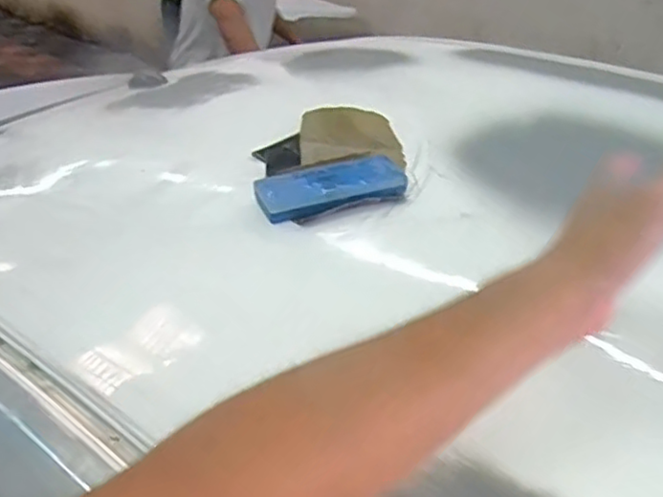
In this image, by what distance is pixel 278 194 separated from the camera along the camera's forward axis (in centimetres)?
63.4

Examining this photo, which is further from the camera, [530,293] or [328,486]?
[530,293]

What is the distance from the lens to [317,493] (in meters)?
0.301

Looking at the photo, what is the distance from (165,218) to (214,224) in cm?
4.8

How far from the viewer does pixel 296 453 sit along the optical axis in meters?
0.292

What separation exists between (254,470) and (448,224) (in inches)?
15.50

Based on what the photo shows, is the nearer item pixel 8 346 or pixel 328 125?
pixel 8 346

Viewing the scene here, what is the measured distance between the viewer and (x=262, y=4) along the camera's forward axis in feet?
6.670

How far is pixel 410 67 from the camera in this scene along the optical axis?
3.241 ft

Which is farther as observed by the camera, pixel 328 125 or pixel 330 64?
pixel 330 64

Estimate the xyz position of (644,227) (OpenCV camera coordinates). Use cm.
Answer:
(17.2, -1.1, 36.4)

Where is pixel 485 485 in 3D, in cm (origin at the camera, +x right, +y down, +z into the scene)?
(9.3, 14.3, 40.2)

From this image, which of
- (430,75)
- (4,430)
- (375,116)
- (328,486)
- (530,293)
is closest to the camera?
(328,486)

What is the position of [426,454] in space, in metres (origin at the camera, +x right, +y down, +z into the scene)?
(0.049, 0.106, 0.341)

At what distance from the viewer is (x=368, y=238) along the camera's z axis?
0.610 m

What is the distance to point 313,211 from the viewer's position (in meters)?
0.628

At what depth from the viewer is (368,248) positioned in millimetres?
603

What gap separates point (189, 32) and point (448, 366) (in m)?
2.008

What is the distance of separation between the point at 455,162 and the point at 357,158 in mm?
119

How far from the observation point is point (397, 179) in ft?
2.141

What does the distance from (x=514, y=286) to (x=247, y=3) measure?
1825 millimetres

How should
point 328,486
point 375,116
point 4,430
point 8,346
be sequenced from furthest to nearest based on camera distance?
point 375,116 → point 4,430 → point 8,346 → point 328,486

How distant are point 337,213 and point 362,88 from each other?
0.357 m
